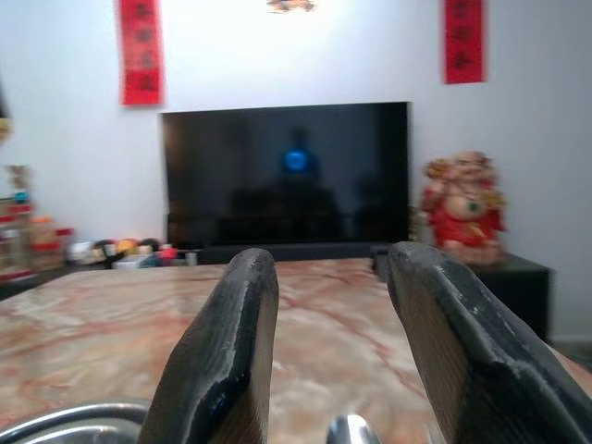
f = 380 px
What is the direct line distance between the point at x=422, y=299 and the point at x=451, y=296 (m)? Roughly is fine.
Around 0.01m, point to point.
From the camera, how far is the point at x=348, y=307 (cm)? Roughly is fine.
58cm or so.
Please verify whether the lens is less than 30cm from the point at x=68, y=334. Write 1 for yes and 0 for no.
0
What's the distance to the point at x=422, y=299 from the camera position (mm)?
Its depth is about 78mm.
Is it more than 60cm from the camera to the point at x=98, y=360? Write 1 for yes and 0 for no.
0
